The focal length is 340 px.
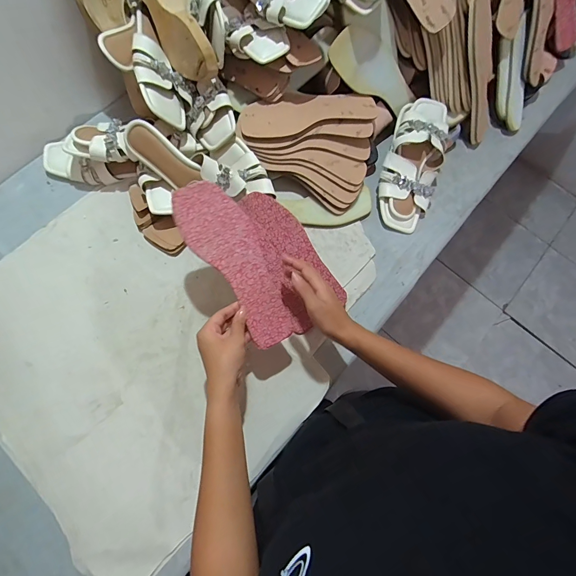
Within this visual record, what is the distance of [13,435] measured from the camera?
494 millimetres

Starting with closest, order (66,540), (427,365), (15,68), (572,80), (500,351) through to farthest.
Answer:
(427,365)
(66,540)
(15,68)
(572,80)
(500,351)

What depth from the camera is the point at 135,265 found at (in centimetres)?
58.7

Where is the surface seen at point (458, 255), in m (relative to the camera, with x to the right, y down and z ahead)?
(0.741, -0.142, 1.457)

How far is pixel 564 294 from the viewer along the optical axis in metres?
1.46

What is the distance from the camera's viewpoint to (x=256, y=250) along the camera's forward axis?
0.47m

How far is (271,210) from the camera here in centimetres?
55.4

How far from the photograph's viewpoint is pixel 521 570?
6.96 inches

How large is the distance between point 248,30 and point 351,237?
1.234ft

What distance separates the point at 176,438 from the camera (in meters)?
0.50

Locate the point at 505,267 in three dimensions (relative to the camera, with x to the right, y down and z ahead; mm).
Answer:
(963, -92, 1489)

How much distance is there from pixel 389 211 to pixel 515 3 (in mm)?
428

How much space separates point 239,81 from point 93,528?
0.73 meters

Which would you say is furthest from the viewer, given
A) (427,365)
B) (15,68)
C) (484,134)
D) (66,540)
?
(484,134)

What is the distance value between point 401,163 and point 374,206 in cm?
8.8

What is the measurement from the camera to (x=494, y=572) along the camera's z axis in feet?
0.59

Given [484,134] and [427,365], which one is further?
[484,134]

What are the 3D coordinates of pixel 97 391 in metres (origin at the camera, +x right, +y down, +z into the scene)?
(-0.294, 0.160, 0.518)

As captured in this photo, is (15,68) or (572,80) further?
(572,80)

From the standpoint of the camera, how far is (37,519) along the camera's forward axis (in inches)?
18.08

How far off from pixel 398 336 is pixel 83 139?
120.7cm

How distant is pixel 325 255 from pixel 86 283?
415 millimetres
